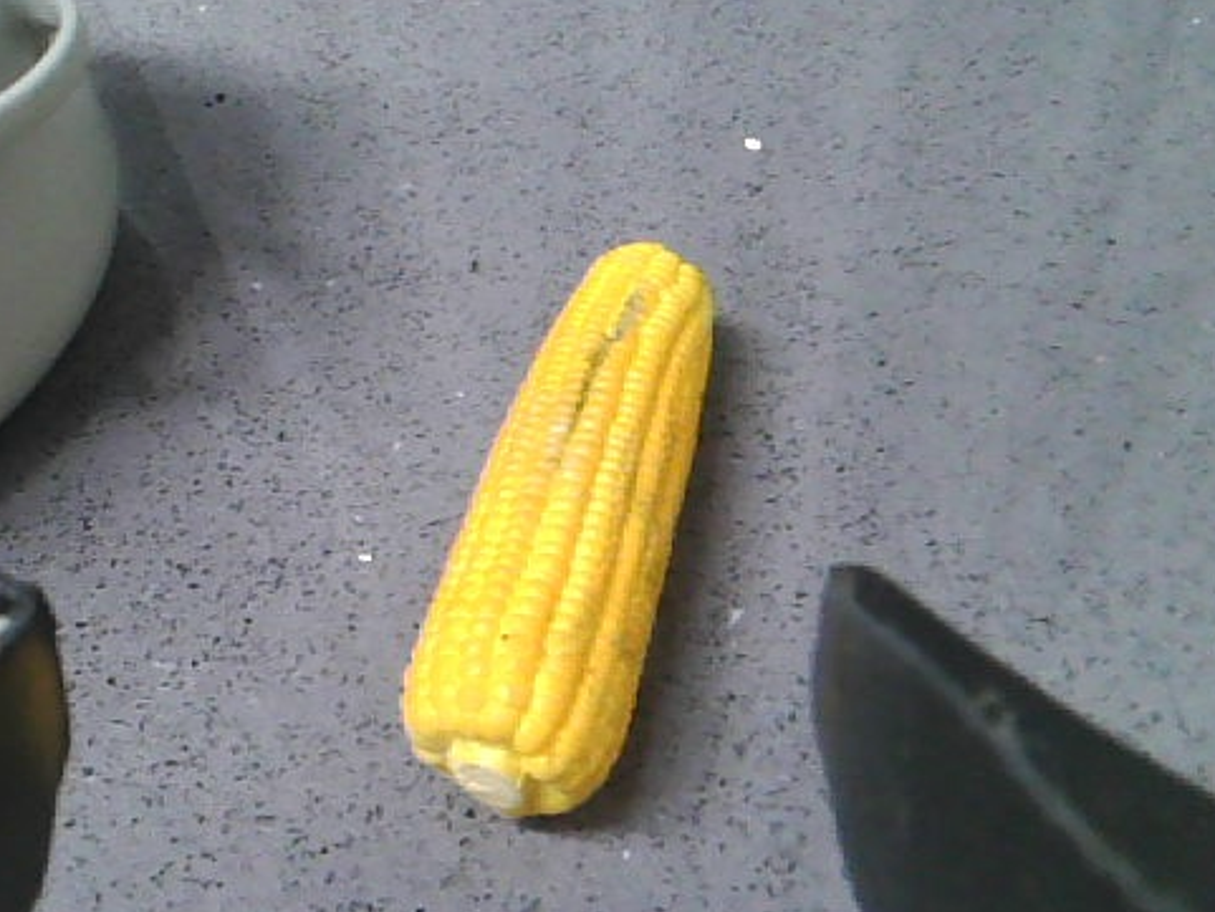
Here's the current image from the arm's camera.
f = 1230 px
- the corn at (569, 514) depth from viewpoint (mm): 275
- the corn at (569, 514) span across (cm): 4.8
